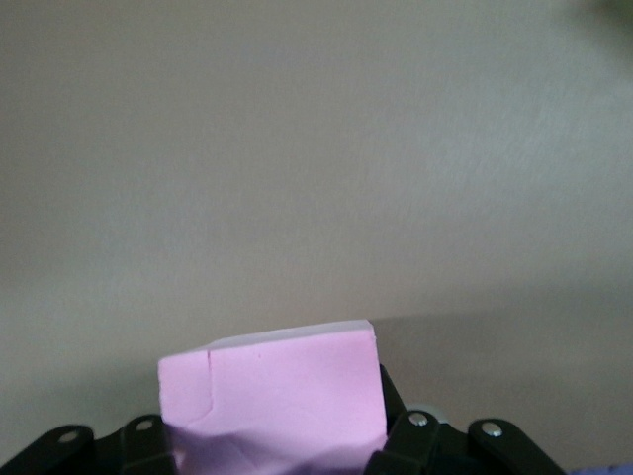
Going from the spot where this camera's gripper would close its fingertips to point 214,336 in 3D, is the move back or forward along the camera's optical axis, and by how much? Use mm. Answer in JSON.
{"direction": "forward", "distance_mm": 39}

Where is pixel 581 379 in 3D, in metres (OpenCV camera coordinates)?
(0.130, 0.070, 0.188)

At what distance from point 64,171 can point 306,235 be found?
0.466ft

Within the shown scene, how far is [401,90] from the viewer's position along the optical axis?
20.4 cm

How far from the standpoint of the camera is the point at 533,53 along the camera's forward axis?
0.656 feet

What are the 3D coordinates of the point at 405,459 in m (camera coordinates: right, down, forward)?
(0.020, 0.051, 0.087)

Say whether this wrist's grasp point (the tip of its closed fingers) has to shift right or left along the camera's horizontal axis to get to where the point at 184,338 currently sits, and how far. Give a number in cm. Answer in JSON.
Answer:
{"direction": "left", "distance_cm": 6.1}

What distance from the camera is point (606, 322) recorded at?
0.19m

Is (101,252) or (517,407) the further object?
(101,252)

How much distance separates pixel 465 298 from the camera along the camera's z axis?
0.20m

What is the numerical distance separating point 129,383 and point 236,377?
0.410ft

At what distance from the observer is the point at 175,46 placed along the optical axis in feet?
0.70

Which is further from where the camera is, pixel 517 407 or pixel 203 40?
pixel 203 40

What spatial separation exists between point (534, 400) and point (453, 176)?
119 millimetres

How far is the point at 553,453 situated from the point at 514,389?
3.5 cm

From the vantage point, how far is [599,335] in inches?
7.42

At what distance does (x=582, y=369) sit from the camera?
18.8cm

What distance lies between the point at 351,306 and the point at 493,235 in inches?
3.20

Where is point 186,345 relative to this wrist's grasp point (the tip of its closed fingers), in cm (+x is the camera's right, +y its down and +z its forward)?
(-6.0, -0.3, 4.0)

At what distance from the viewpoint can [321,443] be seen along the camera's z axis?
4.37 inches

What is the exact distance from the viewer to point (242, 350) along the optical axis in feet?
0.38

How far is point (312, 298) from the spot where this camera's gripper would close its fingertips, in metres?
0.05

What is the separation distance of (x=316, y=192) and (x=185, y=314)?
3.76 inches

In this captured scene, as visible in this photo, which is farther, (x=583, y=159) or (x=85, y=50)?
(x=85, y=50)

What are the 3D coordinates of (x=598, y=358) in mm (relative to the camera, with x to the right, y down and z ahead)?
(139, 59, 188)
